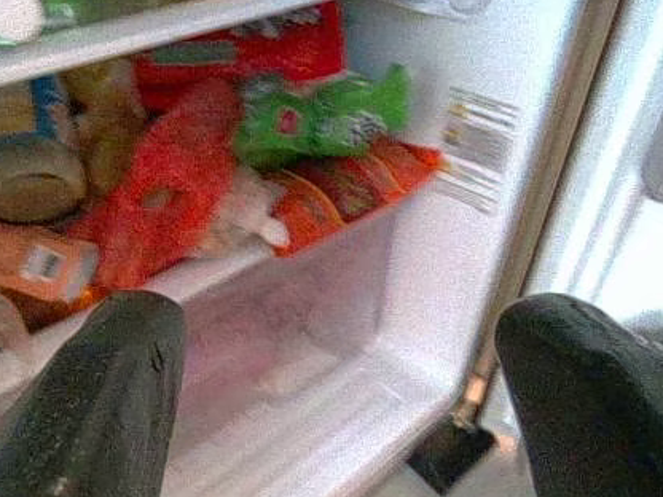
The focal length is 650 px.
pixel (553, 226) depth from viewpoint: 0.613 metres
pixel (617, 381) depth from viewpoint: 0.075 metres
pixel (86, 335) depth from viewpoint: 0.080 metres
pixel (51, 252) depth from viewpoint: 0.430 metres
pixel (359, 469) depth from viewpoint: 0.751 metres
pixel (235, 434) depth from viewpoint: 0.708 metres
